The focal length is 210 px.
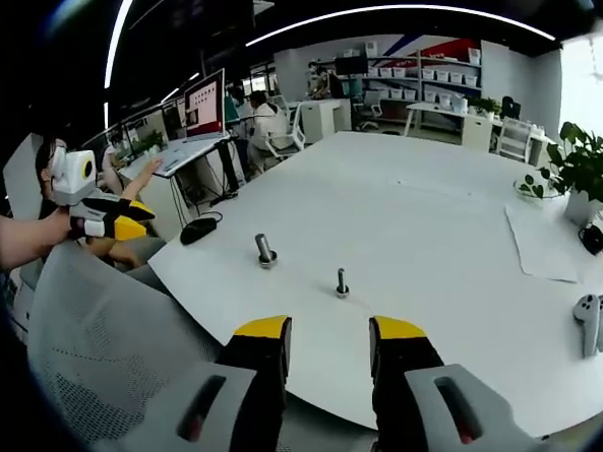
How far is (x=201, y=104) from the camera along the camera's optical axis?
0.687 meters

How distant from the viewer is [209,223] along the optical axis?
0.533 meters

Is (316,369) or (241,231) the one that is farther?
(241,231)

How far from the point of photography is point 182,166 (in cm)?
56.5

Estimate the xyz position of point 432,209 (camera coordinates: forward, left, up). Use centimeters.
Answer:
(44.8, -31.6, 3.9)

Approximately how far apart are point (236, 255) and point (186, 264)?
0.131m

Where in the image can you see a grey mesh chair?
[94,347]

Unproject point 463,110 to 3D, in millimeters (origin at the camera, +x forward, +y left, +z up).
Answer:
(2130, -2333, 1732)

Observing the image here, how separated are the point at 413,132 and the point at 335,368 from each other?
494.2 centimetres

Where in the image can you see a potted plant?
(582, 175)

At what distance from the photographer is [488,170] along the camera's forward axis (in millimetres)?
580

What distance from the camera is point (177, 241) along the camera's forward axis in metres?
0.523

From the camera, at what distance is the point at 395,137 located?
972 mm

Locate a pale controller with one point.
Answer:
(590,322)

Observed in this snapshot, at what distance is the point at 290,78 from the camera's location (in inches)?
187.47

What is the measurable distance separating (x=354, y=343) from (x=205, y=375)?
0.804ft

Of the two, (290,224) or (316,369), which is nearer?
(316,369)

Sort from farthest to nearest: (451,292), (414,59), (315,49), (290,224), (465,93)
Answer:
(315,49) → (414,59) → (465,93) → (290,224) → (451,292)

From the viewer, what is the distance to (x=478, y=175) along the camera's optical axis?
557 mm

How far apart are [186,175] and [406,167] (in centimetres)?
272.7
